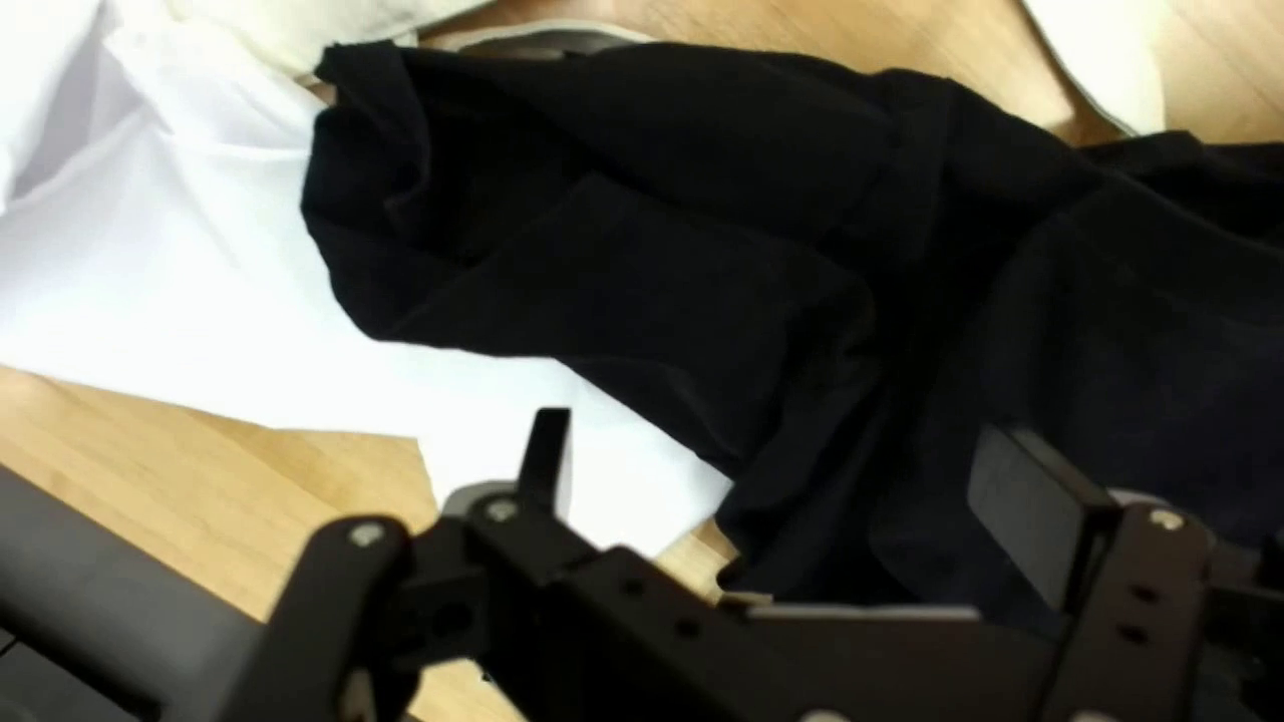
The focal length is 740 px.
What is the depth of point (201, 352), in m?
0.288
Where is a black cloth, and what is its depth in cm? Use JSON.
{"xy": [814, 254], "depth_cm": 23.3}
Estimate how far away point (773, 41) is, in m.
0.243
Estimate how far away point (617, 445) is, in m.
0.308
